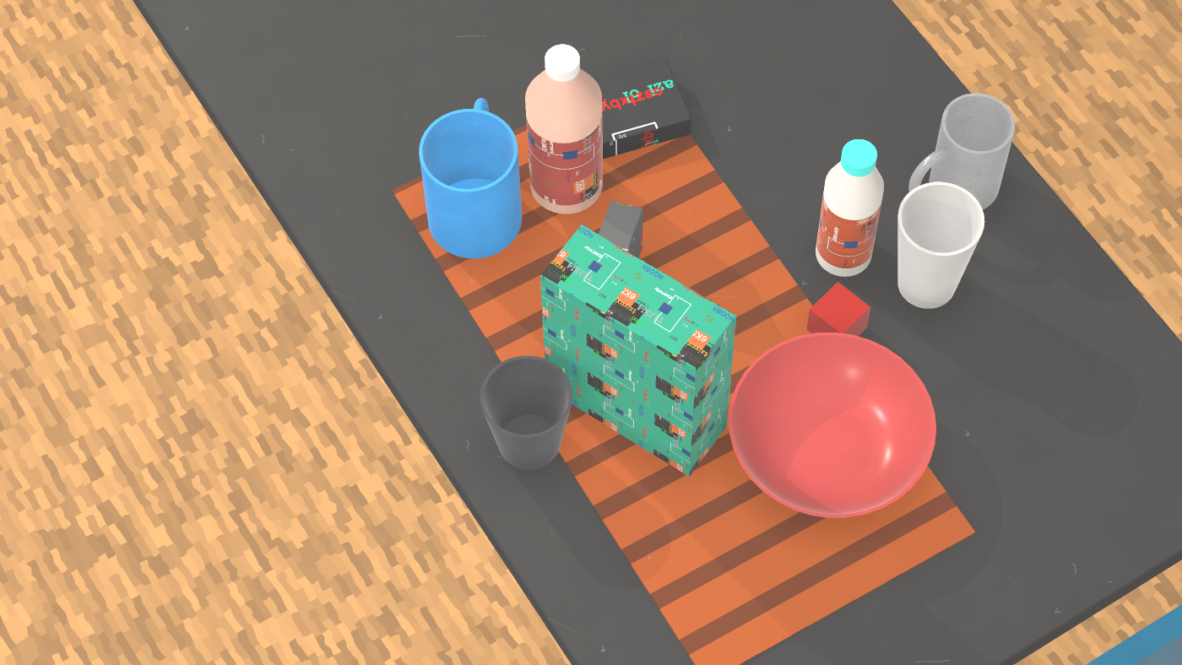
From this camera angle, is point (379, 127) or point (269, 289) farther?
point (269, 289)

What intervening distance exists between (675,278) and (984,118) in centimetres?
31.5

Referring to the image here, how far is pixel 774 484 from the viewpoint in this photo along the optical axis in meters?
2.095

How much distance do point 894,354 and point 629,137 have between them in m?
0.334

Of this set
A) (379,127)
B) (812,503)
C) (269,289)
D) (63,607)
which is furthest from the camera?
(269,289)

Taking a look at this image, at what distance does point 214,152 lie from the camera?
3.309 meters

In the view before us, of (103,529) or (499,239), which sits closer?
(499,239)

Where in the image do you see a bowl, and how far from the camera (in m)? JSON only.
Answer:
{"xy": [832, 424], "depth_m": 2.139}

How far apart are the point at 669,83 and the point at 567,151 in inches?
6.89

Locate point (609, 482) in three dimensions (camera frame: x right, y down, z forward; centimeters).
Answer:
(1.6, 13.0, 211.9)

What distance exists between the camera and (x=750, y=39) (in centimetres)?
234.4

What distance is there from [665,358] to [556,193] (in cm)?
31.1

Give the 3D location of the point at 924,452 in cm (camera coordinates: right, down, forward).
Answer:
(28.5, 10.3, 208.5)

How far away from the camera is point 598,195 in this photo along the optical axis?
2.253 metres

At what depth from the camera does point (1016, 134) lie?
331.0cm

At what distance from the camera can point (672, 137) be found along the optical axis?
2.284m

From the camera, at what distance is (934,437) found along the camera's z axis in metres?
2.082

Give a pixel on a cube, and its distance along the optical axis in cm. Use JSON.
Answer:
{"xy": [838, 313], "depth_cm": 215.3}

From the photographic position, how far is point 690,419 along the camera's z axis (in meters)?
2.024
